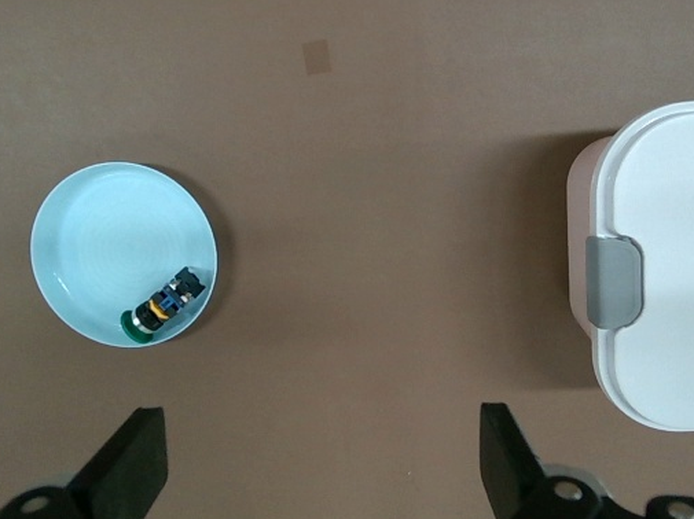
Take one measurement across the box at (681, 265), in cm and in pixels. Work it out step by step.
Actual size ≈ 23.2 cm
Opposite edges: (681, 103), (681, 431)
Size in pixels = 431 − 103 = 328 px
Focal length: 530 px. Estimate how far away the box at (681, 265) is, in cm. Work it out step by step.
Depth = focal length × actual size / size in pixels = 530 × 23.2 / 328 = 37.5 cm
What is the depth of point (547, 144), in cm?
50.4
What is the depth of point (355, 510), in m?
0.57
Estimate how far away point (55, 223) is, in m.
0.53
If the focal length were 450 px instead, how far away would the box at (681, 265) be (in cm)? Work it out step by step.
Depth = focal length × actual size / size in pixels = 450 × 23.2 / 328 = 31.8 cm
